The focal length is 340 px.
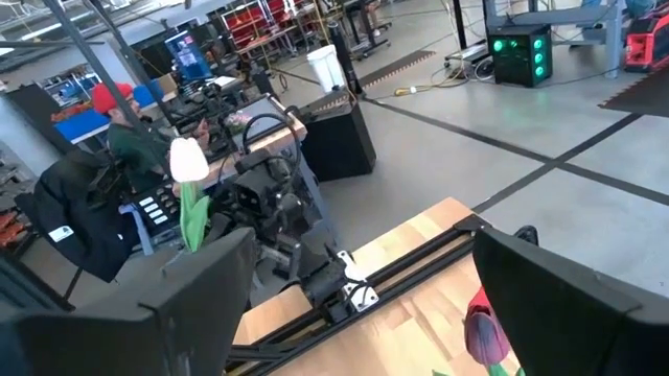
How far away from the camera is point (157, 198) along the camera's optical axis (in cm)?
186.4

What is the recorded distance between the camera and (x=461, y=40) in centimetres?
406.7

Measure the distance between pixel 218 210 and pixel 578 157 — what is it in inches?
90.59

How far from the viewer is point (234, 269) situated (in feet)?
0.287

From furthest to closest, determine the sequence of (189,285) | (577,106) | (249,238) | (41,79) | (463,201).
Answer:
(41,79), (577,106), (463,201), (249,238), (189,285)

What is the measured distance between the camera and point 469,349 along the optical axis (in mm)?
266

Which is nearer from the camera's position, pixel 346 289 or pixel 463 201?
pixel 346 289

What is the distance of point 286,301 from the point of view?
0.815m

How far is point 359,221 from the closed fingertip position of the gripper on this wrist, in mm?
2229

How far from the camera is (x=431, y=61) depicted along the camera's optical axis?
4607 millimetres

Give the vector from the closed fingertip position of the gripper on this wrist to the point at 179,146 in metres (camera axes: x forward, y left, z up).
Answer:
(0.242, 0.169, 0.059)

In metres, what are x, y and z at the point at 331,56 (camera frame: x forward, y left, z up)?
(4.567, 0.018, 1.728)

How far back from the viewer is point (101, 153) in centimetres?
182.6

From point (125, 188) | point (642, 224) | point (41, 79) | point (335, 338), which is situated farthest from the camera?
point (41, 79)

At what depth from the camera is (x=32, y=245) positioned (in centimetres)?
438.2

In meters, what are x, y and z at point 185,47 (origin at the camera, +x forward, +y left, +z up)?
(2.998, 1.301, 1.222)

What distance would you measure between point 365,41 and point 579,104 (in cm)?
400.6

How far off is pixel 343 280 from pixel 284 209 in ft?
0.784

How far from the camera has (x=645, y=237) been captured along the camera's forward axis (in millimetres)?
1497

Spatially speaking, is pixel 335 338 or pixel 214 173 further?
pixel 214 173

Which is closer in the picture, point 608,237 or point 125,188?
point 608,237

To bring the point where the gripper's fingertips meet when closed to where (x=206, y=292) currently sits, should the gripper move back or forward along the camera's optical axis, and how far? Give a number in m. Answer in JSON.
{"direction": "back", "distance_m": 0.035}

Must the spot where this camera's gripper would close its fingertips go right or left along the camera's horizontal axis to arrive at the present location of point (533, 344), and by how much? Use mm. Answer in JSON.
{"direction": "right", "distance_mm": 39}

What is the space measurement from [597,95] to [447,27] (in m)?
3.199

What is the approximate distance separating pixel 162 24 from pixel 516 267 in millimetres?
5383

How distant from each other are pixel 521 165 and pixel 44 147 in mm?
5191

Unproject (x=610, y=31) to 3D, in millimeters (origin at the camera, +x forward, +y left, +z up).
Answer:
(2518, -2061, 1145)
